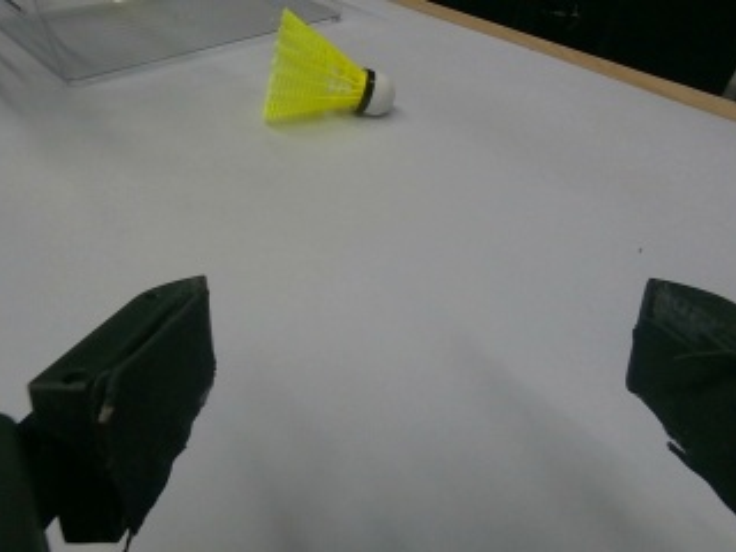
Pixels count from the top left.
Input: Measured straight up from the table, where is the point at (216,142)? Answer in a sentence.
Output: It's 0 mm up.
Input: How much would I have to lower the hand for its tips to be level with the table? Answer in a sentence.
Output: I'd estimate 69 mm.
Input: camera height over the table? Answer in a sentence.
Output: It's 151 mm up.
